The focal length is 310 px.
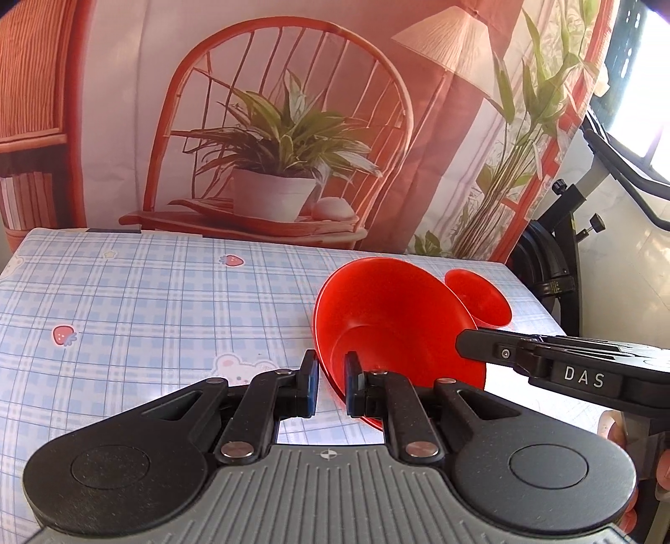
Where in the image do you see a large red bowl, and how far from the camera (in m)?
(393,327), 0.231 m

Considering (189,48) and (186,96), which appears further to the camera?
(186,96)

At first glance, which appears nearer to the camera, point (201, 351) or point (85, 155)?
point (201, 351)

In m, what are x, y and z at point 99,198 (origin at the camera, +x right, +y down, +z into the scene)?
(-0.366, -0.136, 0.392)

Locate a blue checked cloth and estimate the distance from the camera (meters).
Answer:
(146, 301), 0.296 meters

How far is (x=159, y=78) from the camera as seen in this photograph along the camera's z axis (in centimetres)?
31.3

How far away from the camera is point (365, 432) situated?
26.7 centimetres

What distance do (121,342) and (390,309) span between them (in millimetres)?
247

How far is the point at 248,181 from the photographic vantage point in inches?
18.64

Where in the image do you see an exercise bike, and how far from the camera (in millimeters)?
(557, 250), 772 millimeters

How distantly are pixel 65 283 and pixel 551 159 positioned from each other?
1017 mm

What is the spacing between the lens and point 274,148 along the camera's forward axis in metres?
0.448

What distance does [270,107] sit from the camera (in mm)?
400

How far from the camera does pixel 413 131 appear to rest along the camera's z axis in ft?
1.621

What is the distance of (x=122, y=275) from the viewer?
30.8 centimetres

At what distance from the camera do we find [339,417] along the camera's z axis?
0.271 metres

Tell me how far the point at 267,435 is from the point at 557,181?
3.486 feet

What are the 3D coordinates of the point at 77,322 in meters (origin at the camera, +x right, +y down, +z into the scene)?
(-0.254, 0.039, 0.241)

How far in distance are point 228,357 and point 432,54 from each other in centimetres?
52.7

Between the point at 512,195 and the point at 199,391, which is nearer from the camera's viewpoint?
the point at 199,391
